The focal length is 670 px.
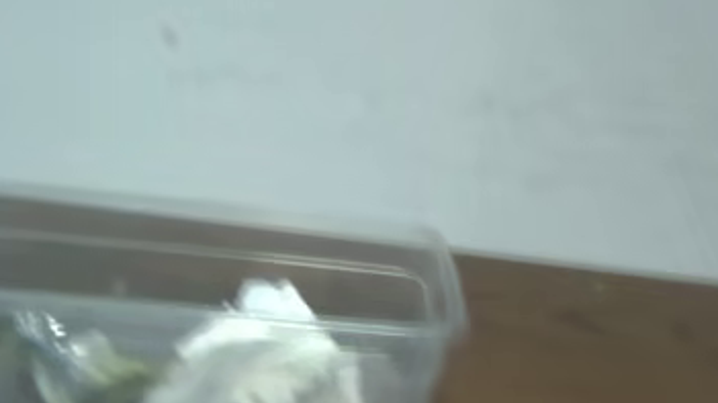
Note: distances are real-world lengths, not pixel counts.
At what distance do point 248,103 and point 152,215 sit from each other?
0.186 m

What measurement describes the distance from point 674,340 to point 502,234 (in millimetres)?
180

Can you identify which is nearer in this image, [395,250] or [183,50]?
[395,250]

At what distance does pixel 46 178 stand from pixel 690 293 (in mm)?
611

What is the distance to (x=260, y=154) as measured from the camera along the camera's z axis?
611mm

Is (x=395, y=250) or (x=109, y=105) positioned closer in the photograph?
(x=395, y=250)

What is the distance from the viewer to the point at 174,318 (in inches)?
12.55

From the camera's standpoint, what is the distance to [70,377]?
1.108 ft

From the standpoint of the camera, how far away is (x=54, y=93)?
0.605 metres

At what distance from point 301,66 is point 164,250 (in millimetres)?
213

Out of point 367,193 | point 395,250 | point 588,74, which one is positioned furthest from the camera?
point 367,193

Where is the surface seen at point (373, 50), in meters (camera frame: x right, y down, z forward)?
(0.013, -0.127, 0.571)

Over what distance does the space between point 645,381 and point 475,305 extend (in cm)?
14.4

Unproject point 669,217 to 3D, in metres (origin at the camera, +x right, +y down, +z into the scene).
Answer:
(0.293, 0.015, 0.604)

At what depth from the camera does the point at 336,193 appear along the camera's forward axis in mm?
619

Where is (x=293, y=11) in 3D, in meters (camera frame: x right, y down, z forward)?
(-0.053, -0.156, 0.565)

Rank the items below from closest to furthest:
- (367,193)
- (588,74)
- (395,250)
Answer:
(395,250), (588,74), (367,193)

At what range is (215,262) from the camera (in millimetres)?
448

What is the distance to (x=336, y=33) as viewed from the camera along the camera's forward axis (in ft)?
1.866

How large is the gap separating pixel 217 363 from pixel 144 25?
35.2cm

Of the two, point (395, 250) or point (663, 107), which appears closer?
point (395, 250)

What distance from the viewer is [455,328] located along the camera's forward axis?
31.8 centimetres

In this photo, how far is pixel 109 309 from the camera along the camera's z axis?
31.6 centimetres
